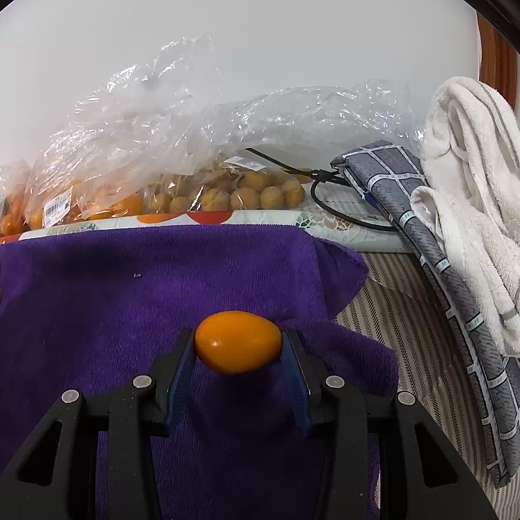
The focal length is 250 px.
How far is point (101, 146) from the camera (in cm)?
22.1
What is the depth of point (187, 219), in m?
0.18
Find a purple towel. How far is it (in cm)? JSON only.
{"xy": [90, 306], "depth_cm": 16.5}
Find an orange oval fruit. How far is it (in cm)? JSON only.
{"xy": [232, 342], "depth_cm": 10.5}
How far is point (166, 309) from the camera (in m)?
0.16
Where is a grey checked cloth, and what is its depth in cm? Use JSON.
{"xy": [383, 172], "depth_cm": 16.6}
